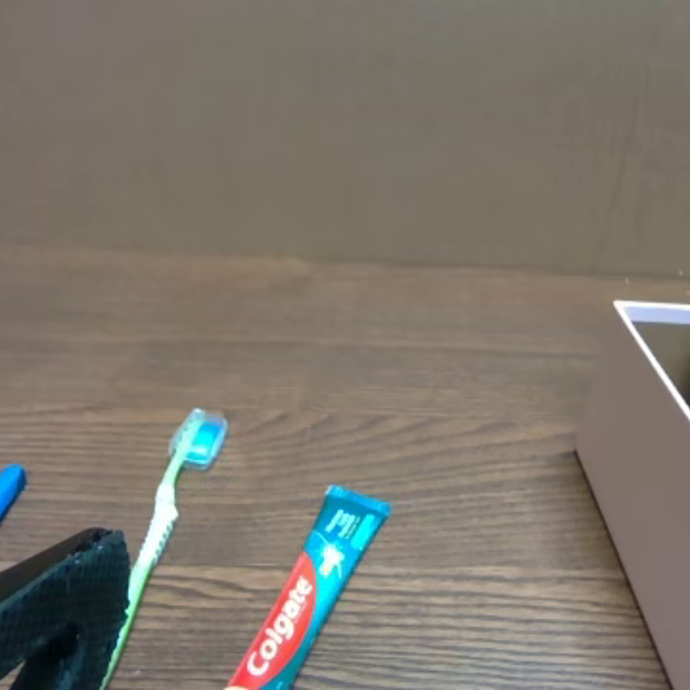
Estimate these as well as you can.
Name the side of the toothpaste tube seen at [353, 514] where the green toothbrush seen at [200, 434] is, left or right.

left

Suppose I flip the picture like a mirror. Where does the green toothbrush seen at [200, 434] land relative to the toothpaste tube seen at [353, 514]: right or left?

right

